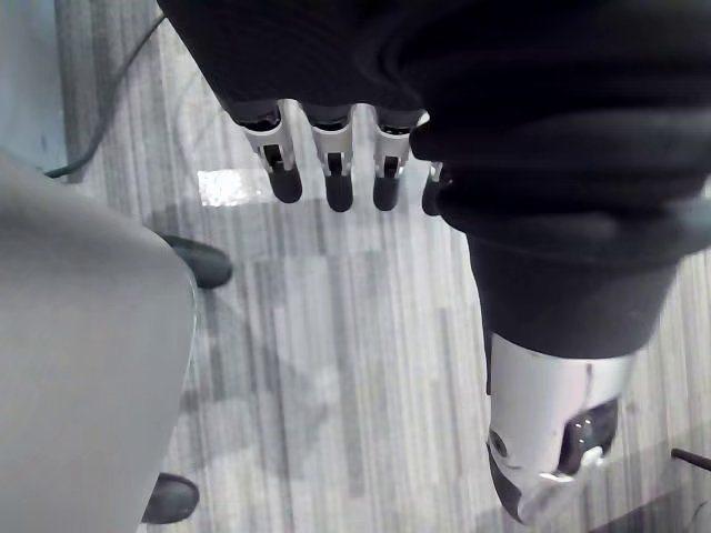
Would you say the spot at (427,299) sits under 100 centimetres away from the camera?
yes
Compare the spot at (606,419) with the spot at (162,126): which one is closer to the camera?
the spot at (606,419)
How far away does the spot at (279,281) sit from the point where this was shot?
61.7 centimetres
